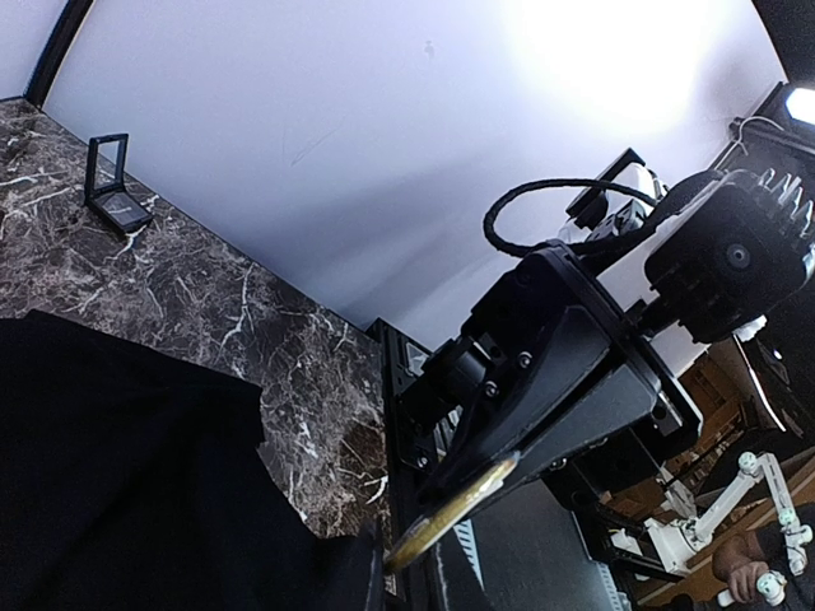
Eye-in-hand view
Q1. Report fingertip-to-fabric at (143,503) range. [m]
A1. Approximately 0.235 meters

